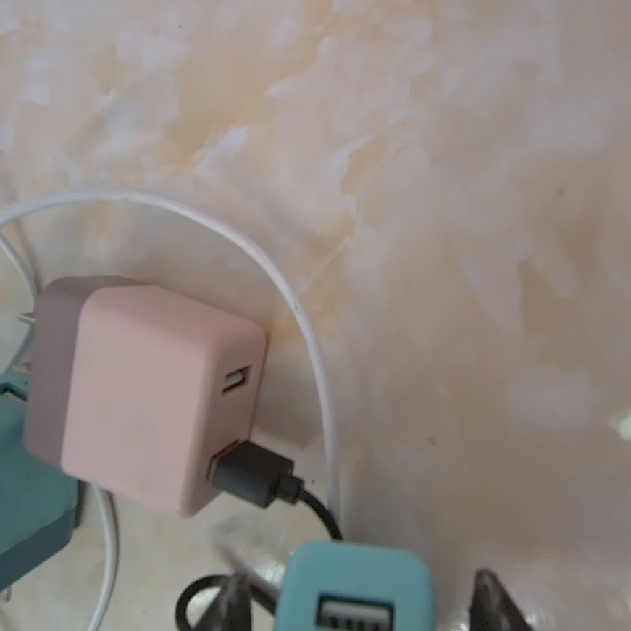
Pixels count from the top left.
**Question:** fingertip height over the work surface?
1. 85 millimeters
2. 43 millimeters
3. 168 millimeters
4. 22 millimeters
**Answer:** 4. 22 millimeters

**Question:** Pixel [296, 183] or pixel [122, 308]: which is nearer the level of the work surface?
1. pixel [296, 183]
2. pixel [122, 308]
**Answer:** 1. pixel [296, 183]

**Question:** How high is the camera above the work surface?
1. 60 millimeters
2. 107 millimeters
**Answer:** 2. 107 millimeters

